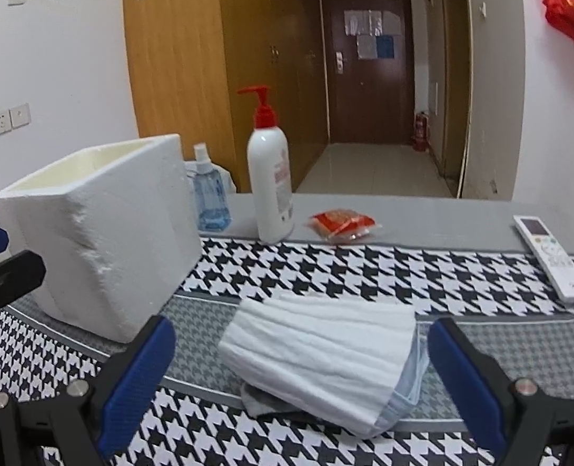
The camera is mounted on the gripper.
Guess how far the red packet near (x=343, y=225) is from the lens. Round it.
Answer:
around 40 cm
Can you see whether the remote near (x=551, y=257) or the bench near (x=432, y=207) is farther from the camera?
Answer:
the bench
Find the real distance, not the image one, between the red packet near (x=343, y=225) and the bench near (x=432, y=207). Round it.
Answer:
around 18 cm
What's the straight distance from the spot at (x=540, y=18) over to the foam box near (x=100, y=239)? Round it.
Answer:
around 145 cm
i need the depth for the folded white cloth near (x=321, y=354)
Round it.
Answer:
around 19 cm
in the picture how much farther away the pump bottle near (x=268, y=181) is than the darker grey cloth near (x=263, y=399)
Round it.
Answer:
around 17 cm
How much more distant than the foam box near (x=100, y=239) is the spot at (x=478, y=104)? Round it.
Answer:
around 127 cm
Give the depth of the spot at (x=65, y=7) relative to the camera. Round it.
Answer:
around 90 cm
